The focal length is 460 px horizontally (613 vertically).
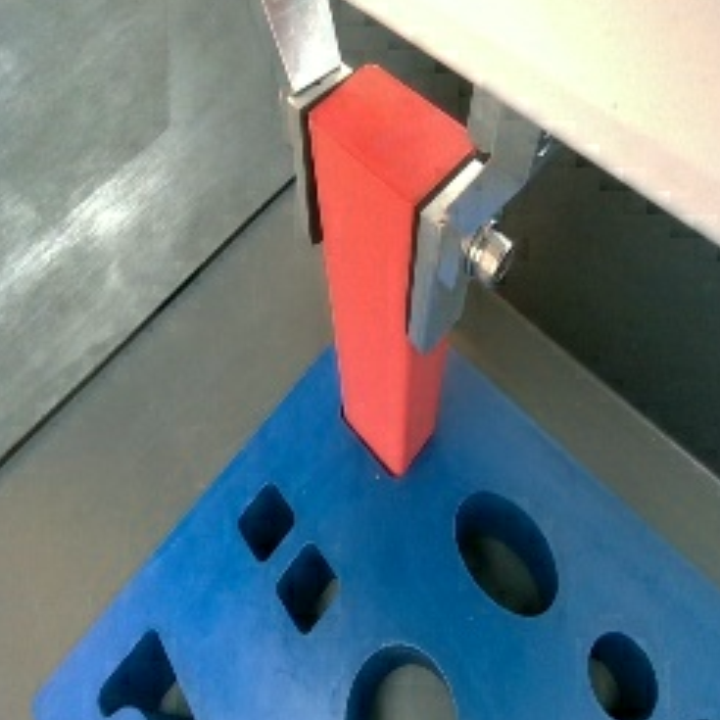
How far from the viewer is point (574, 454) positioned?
252 mm

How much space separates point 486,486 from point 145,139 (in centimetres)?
32.0

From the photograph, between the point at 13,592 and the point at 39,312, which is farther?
the point at 39,312

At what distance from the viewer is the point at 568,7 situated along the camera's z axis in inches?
2.53

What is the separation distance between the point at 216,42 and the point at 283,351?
20.6cm

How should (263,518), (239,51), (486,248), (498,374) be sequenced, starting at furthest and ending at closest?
1. (239,51)
2. (498,374)
3. (263,518)
4. (486,248)

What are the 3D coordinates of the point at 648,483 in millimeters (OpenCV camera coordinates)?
(150, 48, 238)

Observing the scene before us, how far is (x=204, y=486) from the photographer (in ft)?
0.954

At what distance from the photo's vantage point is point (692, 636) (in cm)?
17.2

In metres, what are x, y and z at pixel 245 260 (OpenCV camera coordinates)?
(-0.092, -0.060, 0.365)

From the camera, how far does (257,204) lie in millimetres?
380

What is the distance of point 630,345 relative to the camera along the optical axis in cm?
24.5

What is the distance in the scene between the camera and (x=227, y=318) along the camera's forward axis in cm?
34.4

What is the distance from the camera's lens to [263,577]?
209mm

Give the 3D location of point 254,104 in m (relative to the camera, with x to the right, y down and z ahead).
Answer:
(-0.088, -0.160, 0.379)

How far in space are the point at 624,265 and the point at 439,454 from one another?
12.2 centimetres

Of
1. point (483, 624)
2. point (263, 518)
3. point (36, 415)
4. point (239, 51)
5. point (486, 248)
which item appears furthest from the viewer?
point (239, 51)

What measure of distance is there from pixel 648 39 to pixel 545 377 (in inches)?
9.01

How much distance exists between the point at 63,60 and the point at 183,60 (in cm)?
8.6

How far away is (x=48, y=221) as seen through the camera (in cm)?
33.5

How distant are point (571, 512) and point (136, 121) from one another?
0.361 metres

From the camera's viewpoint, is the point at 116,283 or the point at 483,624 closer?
the point at 483,624
